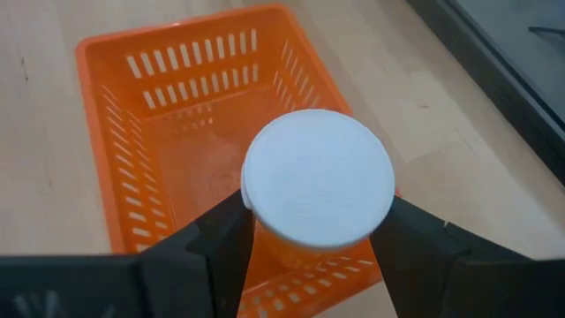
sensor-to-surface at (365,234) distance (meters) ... 0.082
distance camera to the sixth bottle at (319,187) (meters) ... 0.087
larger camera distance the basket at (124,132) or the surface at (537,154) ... surface at (537,154)
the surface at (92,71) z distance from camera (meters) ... 0.136
